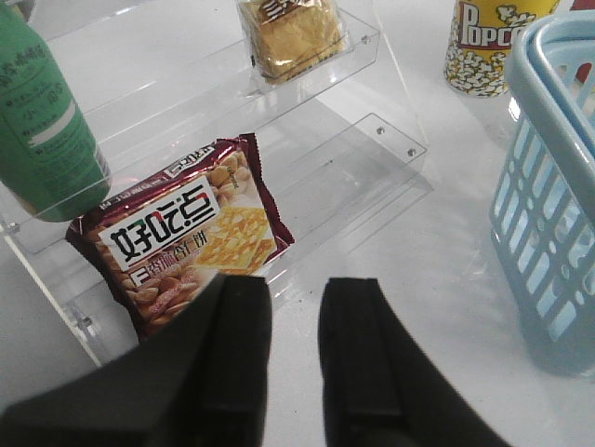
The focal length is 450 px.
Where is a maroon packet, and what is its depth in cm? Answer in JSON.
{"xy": [199, 219], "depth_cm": 33.3}
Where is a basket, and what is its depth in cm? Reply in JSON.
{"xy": [542, 213], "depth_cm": 32.3}
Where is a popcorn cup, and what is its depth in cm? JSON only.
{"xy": [486, 27], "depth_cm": 48.3}
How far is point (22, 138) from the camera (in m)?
0.269
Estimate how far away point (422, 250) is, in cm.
42.5
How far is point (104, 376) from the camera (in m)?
0.072
